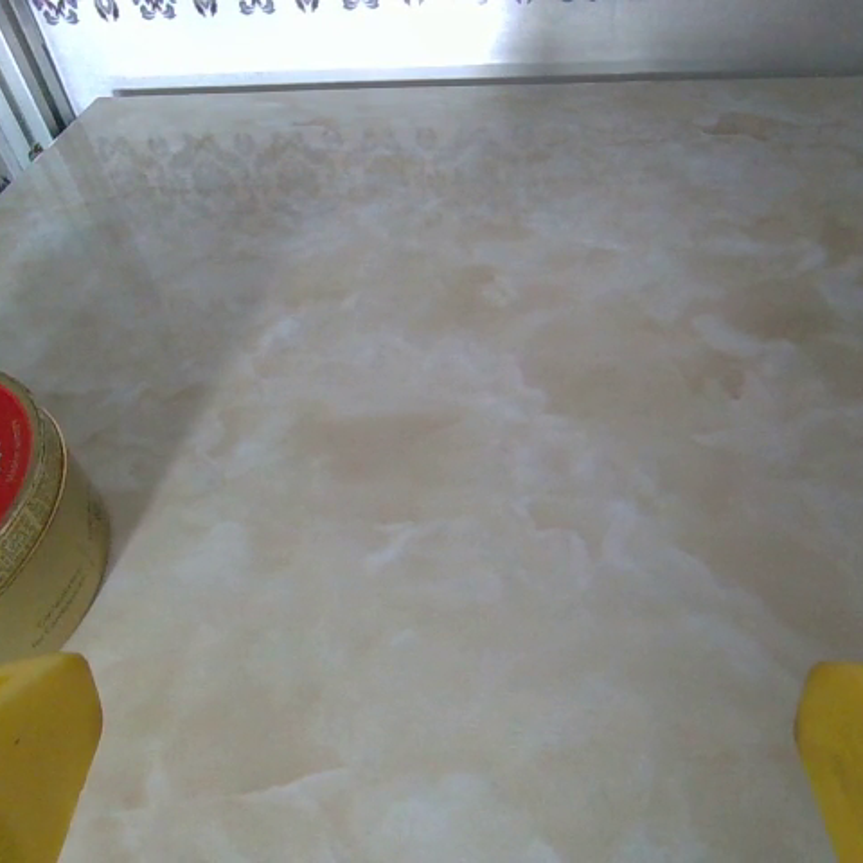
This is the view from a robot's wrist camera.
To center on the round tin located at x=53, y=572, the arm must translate left.
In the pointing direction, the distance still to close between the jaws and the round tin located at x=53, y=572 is 3 inches.
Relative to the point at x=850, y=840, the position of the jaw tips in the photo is higher.
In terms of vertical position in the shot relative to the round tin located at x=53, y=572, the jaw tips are further down.
